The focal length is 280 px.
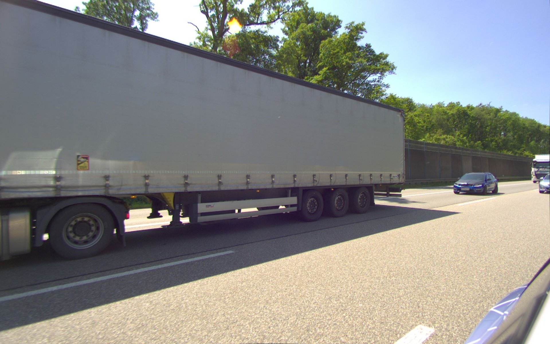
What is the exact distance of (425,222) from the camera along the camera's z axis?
8326mm

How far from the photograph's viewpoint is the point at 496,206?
12.1 metres

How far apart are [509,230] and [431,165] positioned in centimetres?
2962

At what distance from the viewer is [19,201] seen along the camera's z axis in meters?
5.53

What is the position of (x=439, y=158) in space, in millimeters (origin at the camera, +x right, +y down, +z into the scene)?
(20959, -1243, 35346)

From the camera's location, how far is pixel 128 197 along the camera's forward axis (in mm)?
5747

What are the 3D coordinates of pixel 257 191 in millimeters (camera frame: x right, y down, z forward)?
(-388, 612, 7786)

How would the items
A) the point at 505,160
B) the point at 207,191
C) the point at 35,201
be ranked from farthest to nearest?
the point at 505,160, the point at 207,191, the point at 35,201

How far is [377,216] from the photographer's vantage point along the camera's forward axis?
30.6 feet

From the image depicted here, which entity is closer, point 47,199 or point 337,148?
point 47,199

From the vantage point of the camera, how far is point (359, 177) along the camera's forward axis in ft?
32.2

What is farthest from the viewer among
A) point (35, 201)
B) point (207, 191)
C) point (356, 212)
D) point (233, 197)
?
point (356, 212)

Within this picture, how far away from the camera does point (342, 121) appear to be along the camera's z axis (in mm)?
9330

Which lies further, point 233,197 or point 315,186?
point 315,186

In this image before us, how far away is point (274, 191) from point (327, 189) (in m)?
2.36

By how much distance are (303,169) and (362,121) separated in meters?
3.43

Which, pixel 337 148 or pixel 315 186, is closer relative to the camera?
pixel 315 186

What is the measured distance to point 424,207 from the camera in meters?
11.7

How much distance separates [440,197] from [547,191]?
1101cm

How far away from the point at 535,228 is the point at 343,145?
5.40m

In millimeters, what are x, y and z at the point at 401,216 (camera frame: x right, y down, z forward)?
(4312, 1508, 9447)

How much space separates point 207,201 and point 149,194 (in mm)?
1519

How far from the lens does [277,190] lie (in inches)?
325
